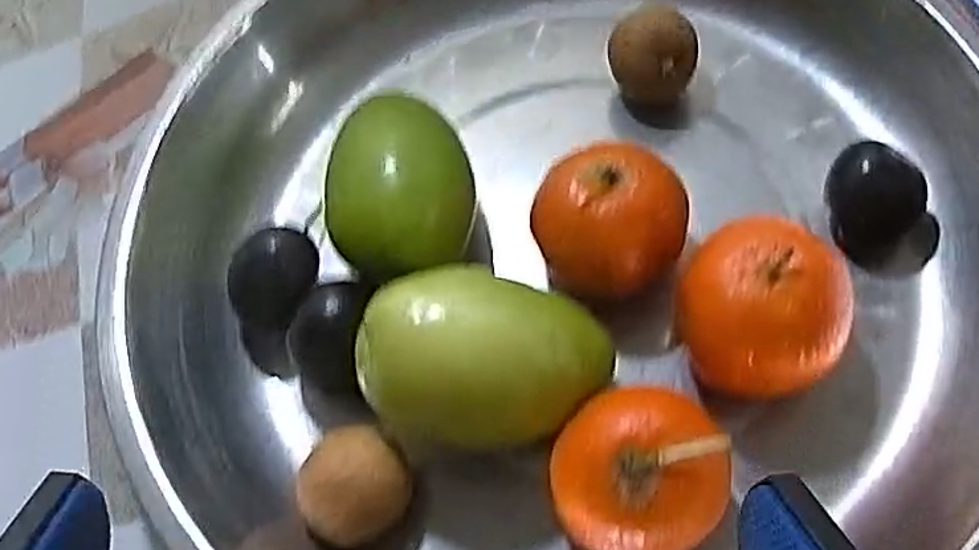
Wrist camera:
Q: Planning a pinch grasp: is the small tan round fruit @ (351, 484) narrower than the 4 centimetres finger gap? Return a boolean.
A: True
Q: What distance is the small tan round fruit @ (351, 484) from the camera at? Tell me briefly.
A: Around 16.4 centimetres.
